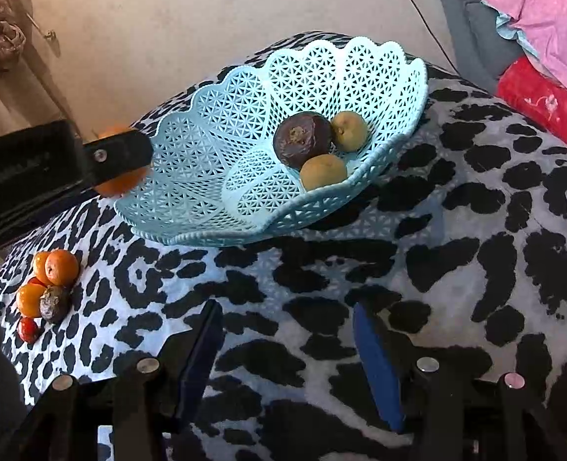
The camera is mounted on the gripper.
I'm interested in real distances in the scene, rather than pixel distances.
Say how far point (x=365, y=413) is from point (x=285, y=99).
About 249 millimeters
From where this photo was taken, how far away is point (x=365, y=66)?
About 205 millimeters
Is point (x=285, y=99) more remote from the camera than point (x=309, y=410)? Yes or no?
Yes
Can you tell how far point (x=27, y=289) is from the camera?
About 228 millimeters
Point (x=250, y=373) or point (x=254, y=99), which one's closer?
Point (x=250, y=373)
Work out how far point (x=365, y=413) is from the camera's viewpoint.
About 98 millimeters
